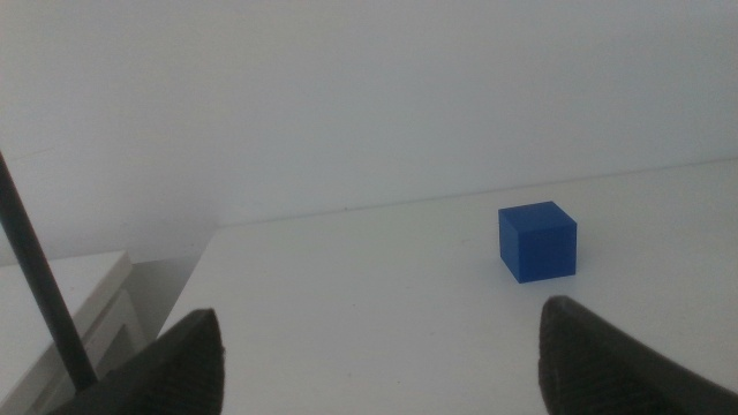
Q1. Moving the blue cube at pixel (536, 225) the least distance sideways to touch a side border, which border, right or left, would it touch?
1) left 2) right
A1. 2) right

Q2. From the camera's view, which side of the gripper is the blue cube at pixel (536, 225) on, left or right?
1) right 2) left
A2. 1) right

